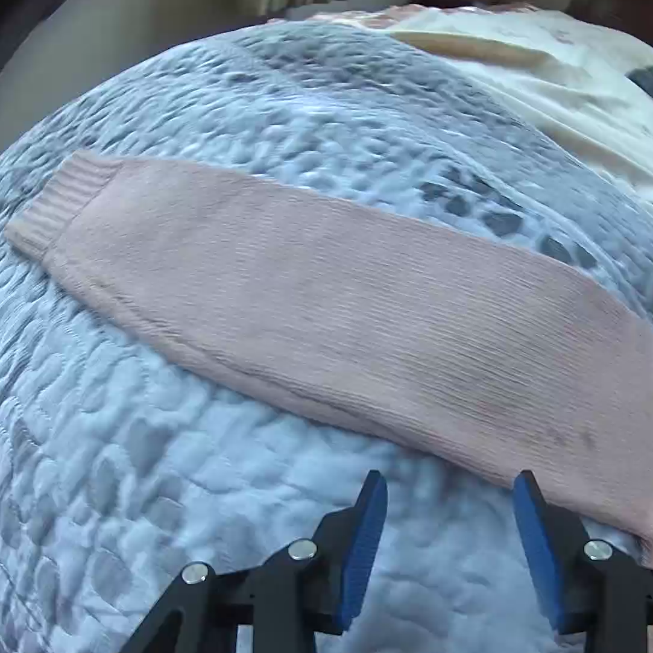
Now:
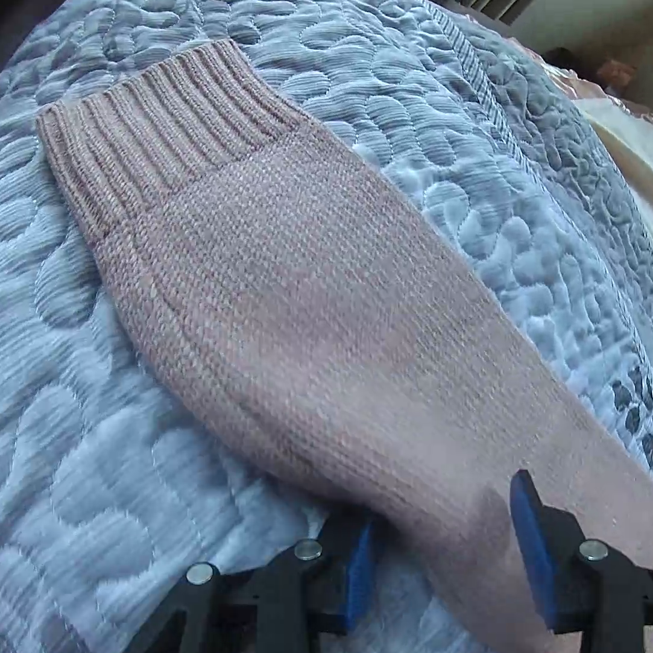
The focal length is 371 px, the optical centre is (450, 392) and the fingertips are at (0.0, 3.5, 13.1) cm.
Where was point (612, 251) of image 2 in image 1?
[431, 109]
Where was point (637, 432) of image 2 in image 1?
[467, 213]
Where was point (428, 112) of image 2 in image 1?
[199, 109]
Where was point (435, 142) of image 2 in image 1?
[204, 122]
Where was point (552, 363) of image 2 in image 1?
[332, 193]
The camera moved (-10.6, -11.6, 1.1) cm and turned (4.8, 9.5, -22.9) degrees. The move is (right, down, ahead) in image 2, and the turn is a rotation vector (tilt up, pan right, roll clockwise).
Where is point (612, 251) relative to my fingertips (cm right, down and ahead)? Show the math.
Match in image 1: (431, 109)
Lens distortion: noticeable, but triangulation still works here
Corrected for the turn = (431, 109) rotated by (-4.8, -9.5, 22.9) degrees = (473, 157)
Shift in x = 473 − 612 = -139 px
Pixels from centre = 473 − 450 = 23 px
Depth = (focal length × move right − pixels from centre × move ahead) / shift = (371 × (-10.6) − 23 × 1.1) / (-139) = (-3932.6 − 25.3) / (-139) = -3957.9 / (-139) = 28.5 cm
Right of the camera ≈ 14.1 cm
Down from the camera ≈ -12.2 cm
Offset = (right, down, depth) − fingertips = (14.1, -12.2, 28.5) − (0.0, 3.5, 13.1) = (14.1, -15.7, 15.4) cm
Between the fingers? no
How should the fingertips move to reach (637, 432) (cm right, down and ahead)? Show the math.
Match in image 1: (467, 213)
Lens distortion: too large to triangulate
Depth ≈ 21.6 cm
Right of the camera ≈ 12.0 cm
Down from the camera ≈ 2.6 cm
Offset = (right, down, depth) − fingertips = (12.0, 2.6, 21.6) − (0.0, 3.5, 13.1) = (12.0, -0.9, 8.5) cm
Between the fingers? no
